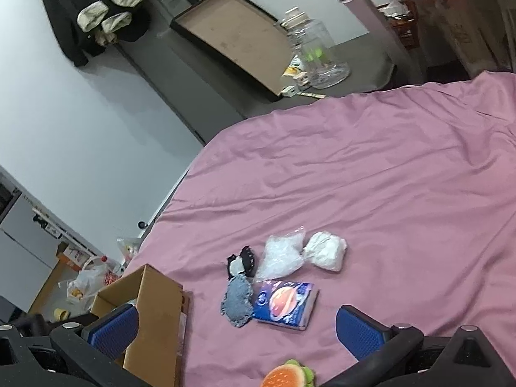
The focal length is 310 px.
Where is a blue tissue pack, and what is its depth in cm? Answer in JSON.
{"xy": [283, 303], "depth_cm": 34.1}
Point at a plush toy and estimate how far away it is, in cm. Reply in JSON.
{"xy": [290, 376], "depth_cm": 27.1}
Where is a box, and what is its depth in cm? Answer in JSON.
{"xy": [152, 357], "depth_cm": 37.0}
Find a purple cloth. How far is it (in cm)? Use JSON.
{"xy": [437, 182], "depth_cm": 32.4}
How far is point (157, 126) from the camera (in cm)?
169.6
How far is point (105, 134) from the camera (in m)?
1.49
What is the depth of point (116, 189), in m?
1.56
